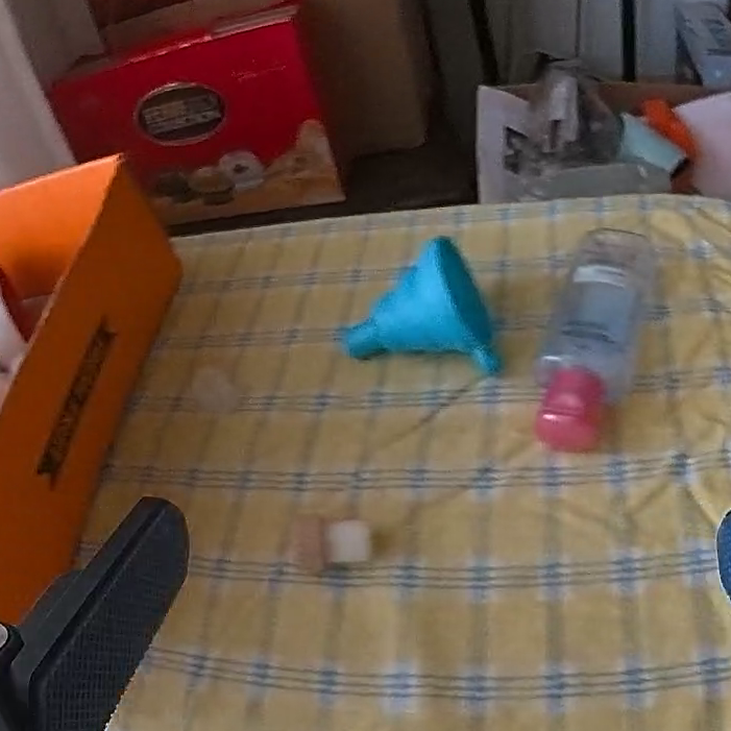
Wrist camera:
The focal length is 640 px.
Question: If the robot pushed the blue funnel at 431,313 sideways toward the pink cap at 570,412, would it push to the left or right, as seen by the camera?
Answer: Right

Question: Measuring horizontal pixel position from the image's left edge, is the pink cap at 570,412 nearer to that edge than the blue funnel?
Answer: No

